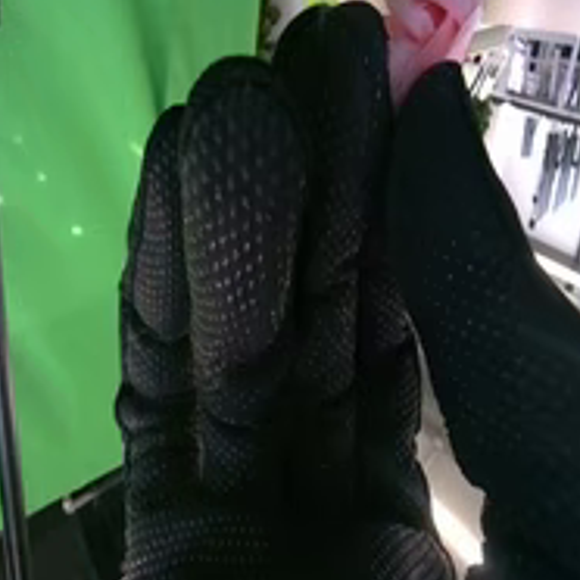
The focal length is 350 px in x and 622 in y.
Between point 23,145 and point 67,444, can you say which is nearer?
point 23,145

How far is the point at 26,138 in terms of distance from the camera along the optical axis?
93.8 centimetres

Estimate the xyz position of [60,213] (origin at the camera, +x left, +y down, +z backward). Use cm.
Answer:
(68.8, -12.9, -102.5)

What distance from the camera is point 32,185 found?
3.182ft

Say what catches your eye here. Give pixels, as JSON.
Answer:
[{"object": "pink flower", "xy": [428, 17]}]

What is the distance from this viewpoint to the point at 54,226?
1023mm

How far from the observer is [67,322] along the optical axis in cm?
110.0

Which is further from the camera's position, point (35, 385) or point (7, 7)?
point (35, 385)

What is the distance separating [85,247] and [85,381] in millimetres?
276

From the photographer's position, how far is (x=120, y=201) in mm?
1115

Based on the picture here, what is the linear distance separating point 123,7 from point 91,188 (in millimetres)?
317

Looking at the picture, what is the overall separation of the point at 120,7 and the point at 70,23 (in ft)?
0.44

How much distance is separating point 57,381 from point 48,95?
51.6cm

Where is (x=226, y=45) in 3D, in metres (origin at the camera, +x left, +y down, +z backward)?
(0.223, -0.478, -1.223)

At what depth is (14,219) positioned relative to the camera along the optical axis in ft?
3.16

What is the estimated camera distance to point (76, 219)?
3.451 feet

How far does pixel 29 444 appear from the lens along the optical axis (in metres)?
1.11

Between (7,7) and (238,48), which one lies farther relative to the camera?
(238,48)
